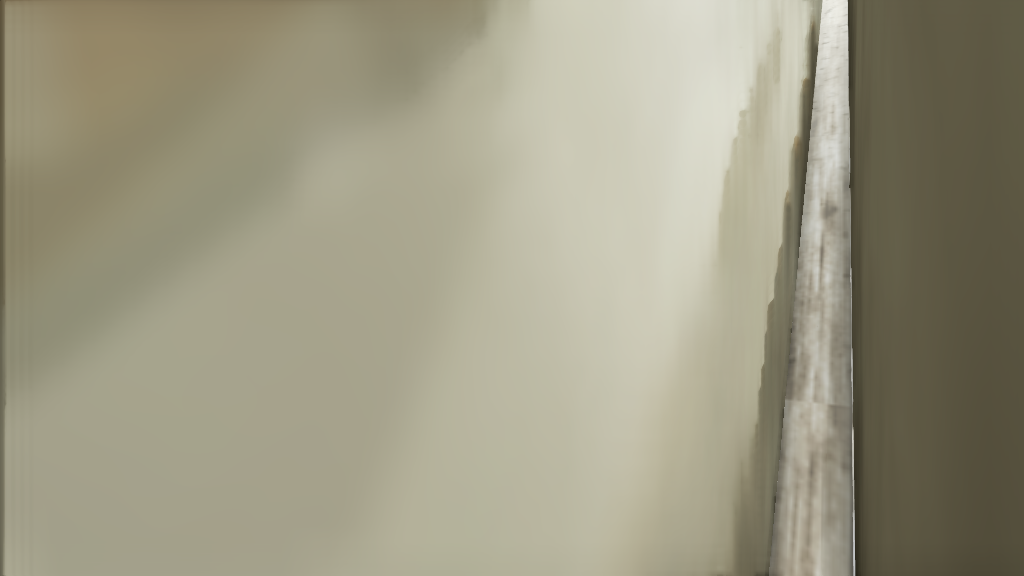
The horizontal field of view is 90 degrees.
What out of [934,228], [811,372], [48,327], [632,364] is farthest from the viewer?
[811,372]

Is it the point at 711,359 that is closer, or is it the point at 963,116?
the point at 963,116

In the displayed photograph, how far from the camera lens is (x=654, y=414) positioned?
307 mm

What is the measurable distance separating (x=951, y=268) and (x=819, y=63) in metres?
2.719

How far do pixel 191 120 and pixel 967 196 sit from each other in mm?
181

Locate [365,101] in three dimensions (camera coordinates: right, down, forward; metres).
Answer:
(-0.033, -0.042, 0.117)

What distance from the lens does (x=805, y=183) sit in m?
1.678

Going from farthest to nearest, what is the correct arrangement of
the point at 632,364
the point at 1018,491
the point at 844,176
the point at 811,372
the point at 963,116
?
1. the point at 844,176
2. the point at 811,372
3. the point at 632,364
4. the point at 963,116
5. the point at 1018,491

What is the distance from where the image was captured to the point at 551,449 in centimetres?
19.6

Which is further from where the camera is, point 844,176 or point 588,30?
point 844,176

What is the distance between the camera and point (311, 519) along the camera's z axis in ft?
0.348

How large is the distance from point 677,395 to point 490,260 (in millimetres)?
241

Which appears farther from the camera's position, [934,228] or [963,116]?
[934,228]

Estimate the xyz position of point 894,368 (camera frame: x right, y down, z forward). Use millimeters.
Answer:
(222, 47, 298)

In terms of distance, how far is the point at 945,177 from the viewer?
0.164 metres

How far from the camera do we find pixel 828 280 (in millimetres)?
1327

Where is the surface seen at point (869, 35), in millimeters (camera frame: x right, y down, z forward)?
(426, -301, 612)

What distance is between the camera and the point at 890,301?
326 millimetres

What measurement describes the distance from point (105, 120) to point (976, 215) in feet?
0.596

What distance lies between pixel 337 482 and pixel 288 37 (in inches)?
3.62

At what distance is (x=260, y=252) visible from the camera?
9.6cm

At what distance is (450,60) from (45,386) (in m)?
0.115

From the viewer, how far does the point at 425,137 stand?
13.4 cm
